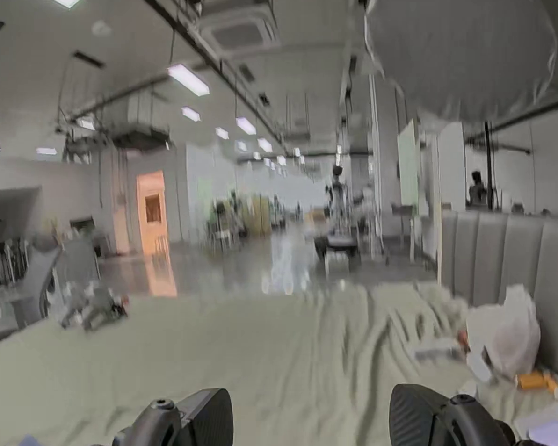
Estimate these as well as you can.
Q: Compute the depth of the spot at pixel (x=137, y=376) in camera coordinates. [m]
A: about 0.56 m
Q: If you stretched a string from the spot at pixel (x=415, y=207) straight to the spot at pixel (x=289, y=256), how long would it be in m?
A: about 2.37 m
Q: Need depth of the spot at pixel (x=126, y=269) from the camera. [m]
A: about 5.05 m
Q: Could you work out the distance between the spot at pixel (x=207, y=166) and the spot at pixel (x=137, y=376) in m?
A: about 7.61 m
